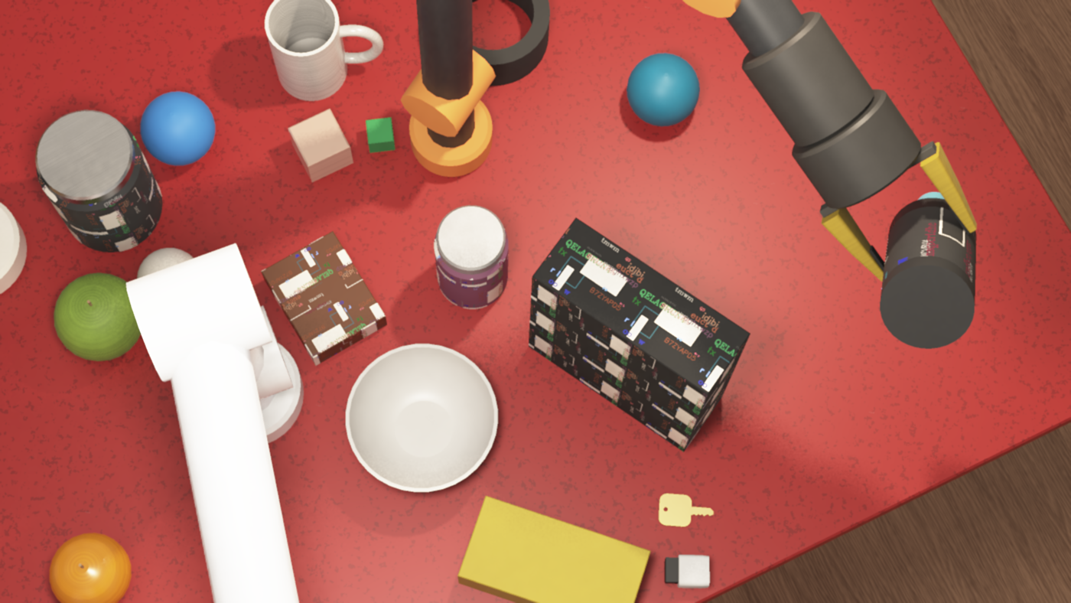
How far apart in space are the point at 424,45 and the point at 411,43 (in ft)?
0.868

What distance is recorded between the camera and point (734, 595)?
2.492 meters

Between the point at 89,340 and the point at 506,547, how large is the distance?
39.9 cm

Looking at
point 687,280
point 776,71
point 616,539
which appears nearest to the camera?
point 776,71

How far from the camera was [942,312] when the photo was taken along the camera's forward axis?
4.262 feet

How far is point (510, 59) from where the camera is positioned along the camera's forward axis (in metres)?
1.720

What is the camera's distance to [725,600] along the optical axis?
249.0cm

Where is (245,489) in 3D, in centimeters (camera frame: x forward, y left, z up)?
(127.2, 19.4, -12.6)

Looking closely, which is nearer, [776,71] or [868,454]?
[776,71]

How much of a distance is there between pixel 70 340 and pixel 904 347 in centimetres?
73.3

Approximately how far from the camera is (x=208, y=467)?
50.08 inches

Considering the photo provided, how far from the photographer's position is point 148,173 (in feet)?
5.406

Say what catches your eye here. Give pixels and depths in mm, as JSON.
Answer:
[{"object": "box", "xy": [548, 559], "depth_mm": 1592}, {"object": "block", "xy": [320, 145], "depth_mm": 1699}]

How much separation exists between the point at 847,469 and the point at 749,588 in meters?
0.865

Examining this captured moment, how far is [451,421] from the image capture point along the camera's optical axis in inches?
65.53

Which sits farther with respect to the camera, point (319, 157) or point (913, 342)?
point (319, 157)

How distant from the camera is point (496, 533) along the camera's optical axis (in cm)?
159.8

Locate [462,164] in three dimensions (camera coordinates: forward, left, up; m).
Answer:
(1.708, 0.066, 0.123)
